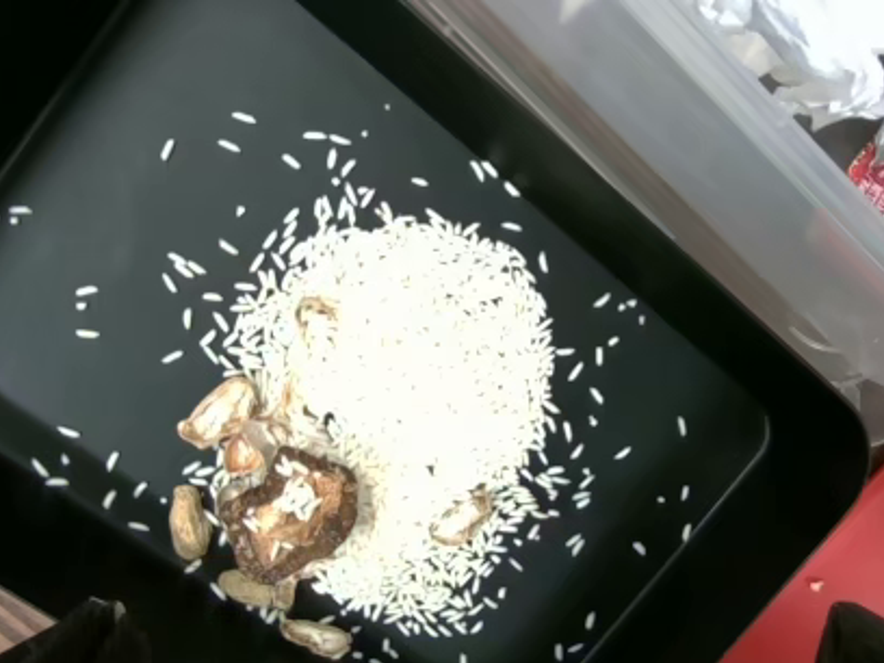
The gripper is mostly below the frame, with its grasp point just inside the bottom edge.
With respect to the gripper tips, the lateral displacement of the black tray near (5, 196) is 14.0 centimeters to the left.
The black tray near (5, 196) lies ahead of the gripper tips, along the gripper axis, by 13.9 centimeters.
